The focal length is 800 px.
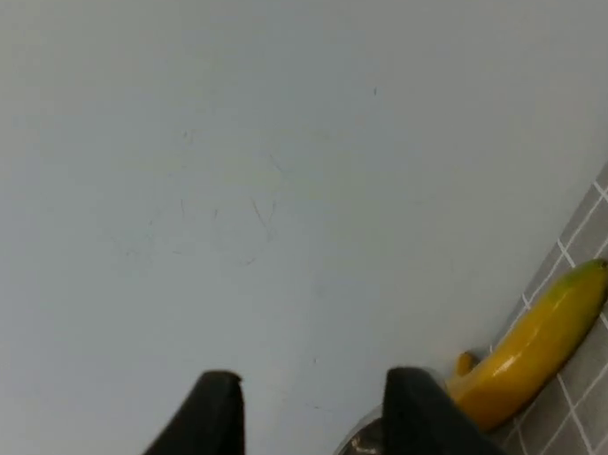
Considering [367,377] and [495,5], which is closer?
[495,5]

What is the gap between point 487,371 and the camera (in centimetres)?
53.5

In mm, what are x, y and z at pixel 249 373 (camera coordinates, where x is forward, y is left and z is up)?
(651, 45, -119)

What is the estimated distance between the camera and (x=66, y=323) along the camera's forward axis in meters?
0.629

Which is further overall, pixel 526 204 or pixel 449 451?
pixel 526 204

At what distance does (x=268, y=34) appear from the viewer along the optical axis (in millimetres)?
543

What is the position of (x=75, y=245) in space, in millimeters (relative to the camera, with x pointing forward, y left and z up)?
(601, 172, -13)

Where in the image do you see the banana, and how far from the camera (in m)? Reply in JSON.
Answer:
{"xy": [527, 357], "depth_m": 0.511}

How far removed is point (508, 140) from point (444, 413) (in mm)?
498

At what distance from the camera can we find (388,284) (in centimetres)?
62.0

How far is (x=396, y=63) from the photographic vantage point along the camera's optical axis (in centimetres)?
55.2

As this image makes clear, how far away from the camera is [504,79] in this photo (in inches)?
21.94

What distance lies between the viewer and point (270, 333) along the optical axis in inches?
25.04

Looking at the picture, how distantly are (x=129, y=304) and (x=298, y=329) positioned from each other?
0.134 m

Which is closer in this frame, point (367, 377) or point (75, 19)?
point (75, 19)

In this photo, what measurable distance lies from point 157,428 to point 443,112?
349 mm

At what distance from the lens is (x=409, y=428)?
97mm

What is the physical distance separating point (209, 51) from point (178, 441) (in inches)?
18.83
